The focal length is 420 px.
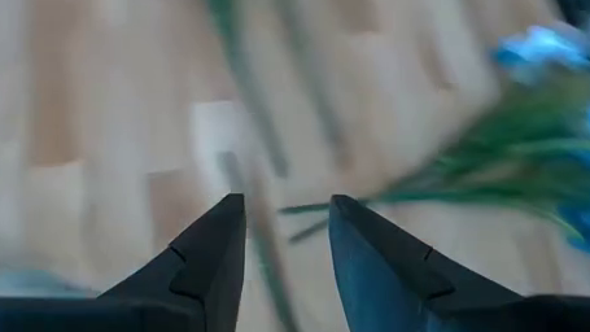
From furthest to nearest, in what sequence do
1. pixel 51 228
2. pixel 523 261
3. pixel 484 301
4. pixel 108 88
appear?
pixel 523 261 > pixel 108 88 > pixel 51 228 > pixel 484 301

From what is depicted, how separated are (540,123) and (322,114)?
170mm

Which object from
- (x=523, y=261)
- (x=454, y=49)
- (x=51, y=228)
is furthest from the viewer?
(x=454, y=49)

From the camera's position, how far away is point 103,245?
0.926 feet

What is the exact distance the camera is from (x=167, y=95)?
1.055ft

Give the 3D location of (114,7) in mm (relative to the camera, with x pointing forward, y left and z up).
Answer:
(332, 151, 133)

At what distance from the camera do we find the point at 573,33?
423 millimetres

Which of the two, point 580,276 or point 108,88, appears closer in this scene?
point 108,88

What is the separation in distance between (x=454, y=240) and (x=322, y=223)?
0.105 meters

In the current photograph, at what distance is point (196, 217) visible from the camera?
0.302m

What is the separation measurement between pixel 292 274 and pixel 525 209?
0.656 ft

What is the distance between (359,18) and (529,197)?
0.202 meters

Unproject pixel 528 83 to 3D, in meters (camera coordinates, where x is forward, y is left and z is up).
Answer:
(0.373, -0.197, 0.071)

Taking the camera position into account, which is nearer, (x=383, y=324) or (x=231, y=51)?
(x=383, y=324)

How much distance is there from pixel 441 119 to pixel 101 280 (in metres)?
0.294

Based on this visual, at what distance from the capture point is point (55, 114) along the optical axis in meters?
0.299

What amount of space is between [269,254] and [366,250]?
0.758 feet

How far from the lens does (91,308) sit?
0.035 metres

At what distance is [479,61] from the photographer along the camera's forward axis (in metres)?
0.393

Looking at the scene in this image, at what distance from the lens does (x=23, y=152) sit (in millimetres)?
287

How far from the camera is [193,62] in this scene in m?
0.334

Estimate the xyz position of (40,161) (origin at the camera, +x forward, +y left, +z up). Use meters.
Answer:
(0.288, 0.185, 0.003)

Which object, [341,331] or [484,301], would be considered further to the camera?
[341,331]
